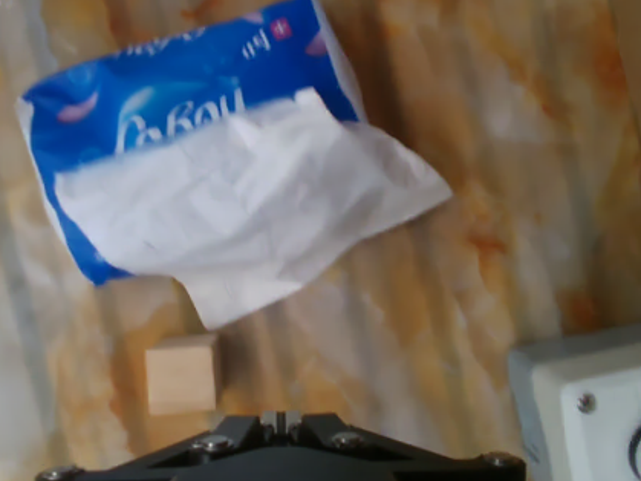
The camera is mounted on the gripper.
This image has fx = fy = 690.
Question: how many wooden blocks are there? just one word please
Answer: one

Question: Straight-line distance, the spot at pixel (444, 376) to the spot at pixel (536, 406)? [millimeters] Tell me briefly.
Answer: Around 50 mm.

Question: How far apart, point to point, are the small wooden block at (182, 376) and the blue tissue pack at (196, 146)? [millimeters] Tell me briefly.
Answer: Around 105 mm, point to point.

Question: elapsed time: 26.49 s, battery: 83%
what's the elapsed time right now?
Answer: the elapsed time is 26.49 s.

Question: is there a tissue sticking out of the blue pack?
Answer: yes, a white tissue is hanging out of it.

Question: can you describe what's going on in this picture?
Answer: a blue pack of tissues with a white tissue pulled out of it lies on a brown and cream marbled surface, with a small plain wooden block just below it. a black gripper pokes in from the bottom edge, and part of a pale grey and white box with a screw in it shows at the lower right.

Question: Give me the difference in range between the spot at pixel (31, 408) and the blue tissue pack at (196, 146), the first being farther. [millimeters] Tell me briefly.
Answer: Approximately 59 mm.

